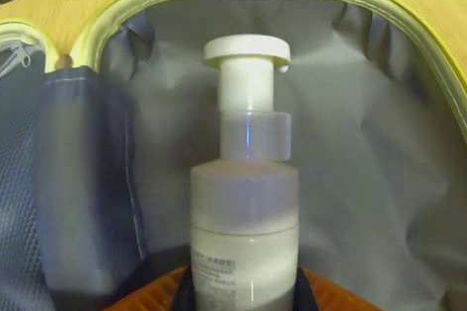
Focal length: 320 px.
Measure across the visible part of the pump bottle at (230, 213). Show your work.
Real size ≈ 4.2 cm
Opposite edges: (191, 213), (299, 214)
Size in pixels = √((299 - 191)² + (214 - 213)²) = 108 px
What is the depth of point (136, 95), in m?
0.210
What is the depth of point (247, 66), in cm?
11.8
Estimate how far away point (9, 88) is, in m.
0.176
